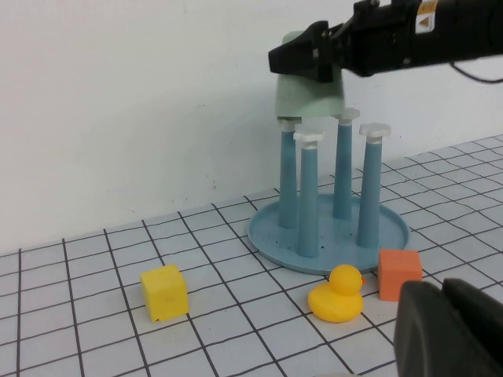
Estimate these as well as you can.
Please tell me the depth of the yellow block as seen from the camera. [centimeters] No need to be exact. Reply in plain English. 42 centimetres.
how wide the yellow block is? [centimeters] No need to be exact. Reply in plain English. roughly 4 centimetres
